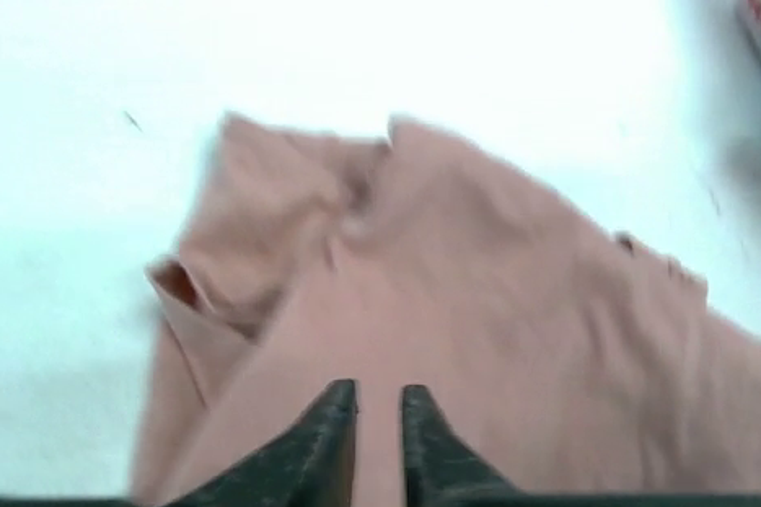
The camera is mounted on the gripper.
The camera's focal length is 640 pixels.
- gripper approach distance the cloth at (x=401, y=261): 0.10 m
